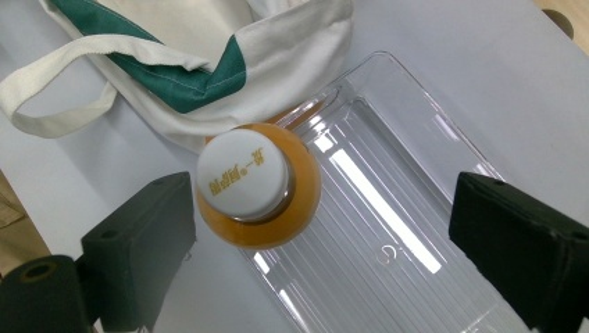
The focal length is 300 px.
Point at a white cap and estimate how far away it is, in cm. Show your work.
Position in the image: (242, 169)
Edges: (210, 142), (274, 207)
Span in pixels = √((274 − 210)² + (207 − 142)²) = 91 px
Actual span ≈ 3.0 cm
Depth = focal length × actual span / span in pixels = 300 × 3.0 / 91 = 9.9 cm
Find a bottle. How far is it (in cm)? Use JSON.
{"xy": [259, 176], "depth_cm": 9.8}
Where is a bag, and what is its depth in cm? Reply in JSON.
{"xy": [225, 60], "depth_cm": 18.1}
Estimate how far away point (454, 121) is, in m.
0.27
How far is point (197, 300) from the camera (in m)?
0.25
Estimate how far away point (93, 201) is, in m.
0.27
